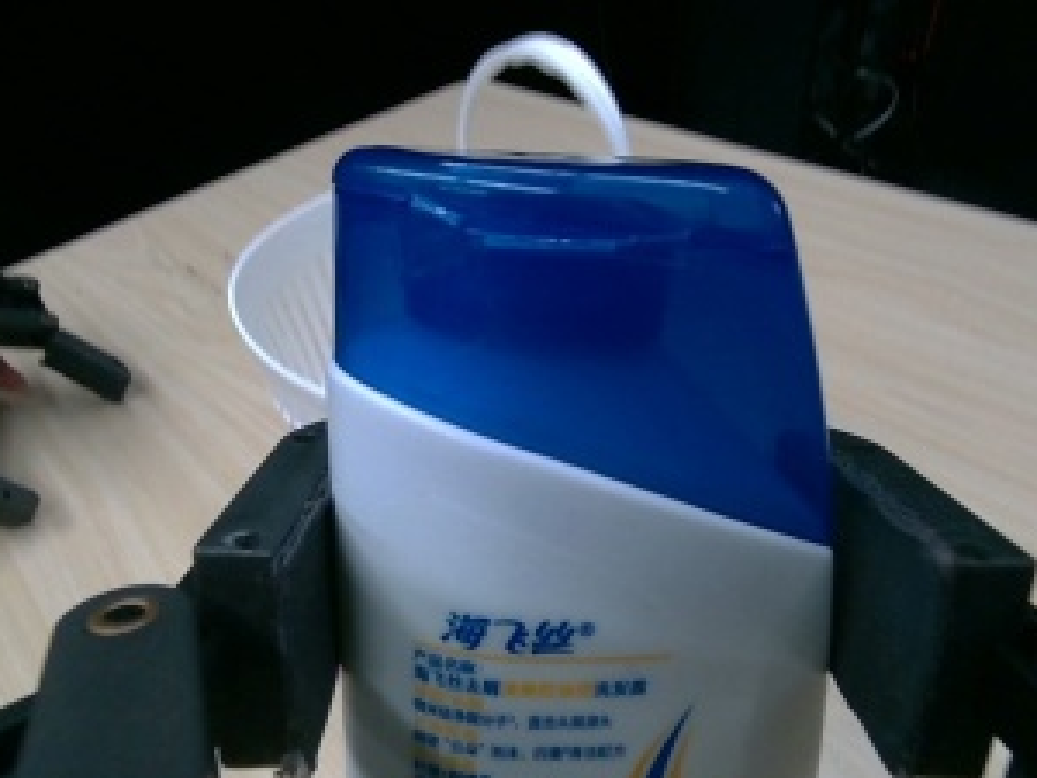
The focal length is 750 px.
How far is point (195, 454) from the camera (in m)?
0.35
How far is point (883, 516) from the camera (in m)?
0.07
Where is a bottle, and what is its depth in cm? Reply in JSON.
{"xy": [578, 423], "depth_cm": 7.2}
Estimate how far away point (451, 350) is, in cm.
7.3
